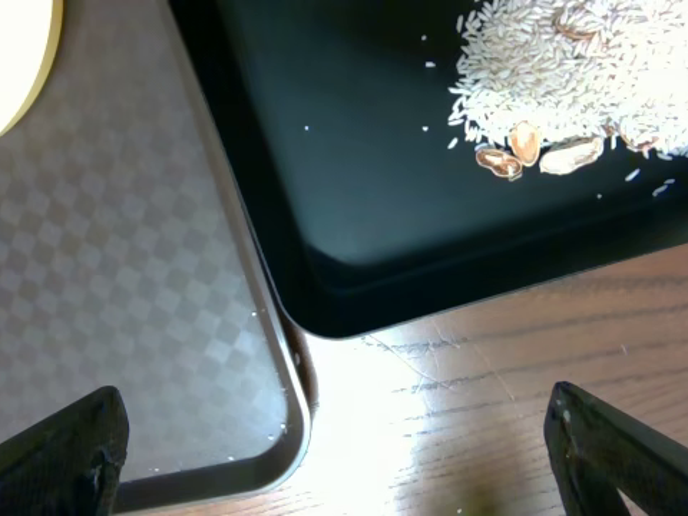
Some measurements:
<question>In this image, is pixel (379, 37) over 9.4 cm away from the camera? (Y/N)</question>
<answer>Y.</answer>
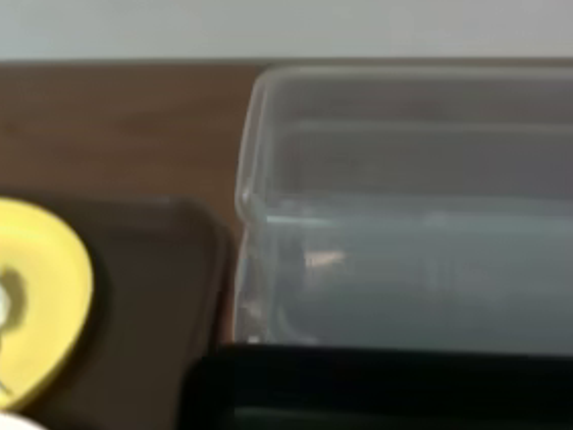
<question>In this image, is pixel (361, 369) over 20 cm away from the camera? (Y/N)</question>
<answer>Y.</answer>
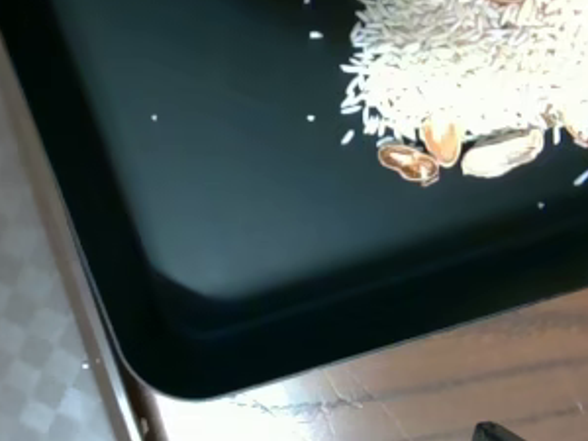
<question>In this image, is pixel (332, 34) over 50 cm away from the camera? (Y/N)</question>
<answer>N.</answer>
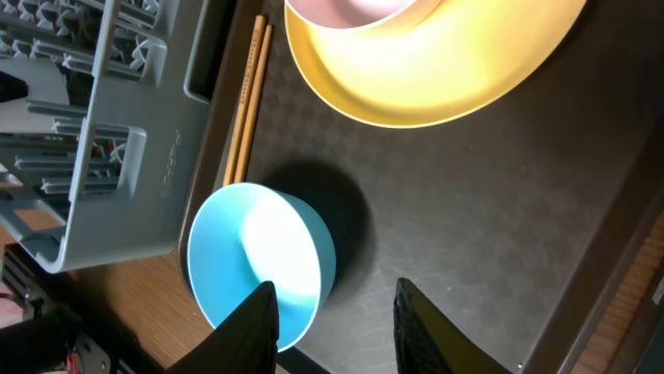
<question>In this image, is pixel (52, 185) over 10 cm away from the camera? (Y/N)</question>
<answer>Y.</answer>
